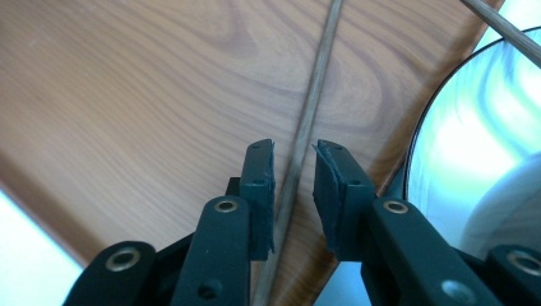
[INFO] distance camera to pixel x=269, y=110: 5 in.
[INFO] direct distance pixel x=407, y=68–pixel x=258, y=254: 5 in.
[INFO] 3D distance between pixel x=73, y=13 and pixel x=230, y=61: 4 in.
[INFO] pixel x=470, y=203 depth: 4 in.
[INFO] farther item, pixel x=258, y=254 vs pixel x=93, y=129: Pixel x=93, y=129.
